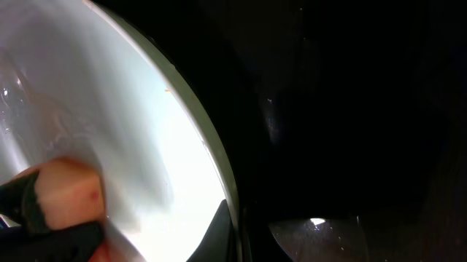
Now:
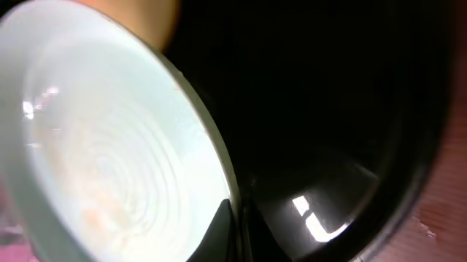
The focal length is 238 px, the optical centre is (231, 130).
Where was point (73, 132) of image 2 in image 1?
out of view
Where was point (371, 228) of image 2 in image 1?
out of view
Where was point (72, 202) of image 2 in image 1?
out of view
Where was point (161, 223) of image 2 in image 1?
out of view
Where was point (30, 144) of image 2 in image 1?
out of view
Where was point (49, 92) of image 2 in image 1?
out of view
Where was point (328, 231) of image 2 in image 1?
out of view
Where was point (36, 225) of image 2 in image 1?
out of view
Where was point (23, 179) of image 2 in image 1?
out of view
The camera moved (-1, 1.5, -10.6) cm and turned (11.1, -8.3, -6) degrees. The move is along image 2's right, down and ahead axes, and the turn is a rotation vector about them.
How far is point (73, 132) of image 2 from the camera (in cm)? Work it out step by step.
In image 1: out of view, so can't triangulate
Estimated depth: about 13.7 cm
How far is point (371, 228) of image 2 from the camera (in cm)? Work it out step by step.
In image 1: out of view, so can't triangulate
Estimated depth: about 15.6 cm
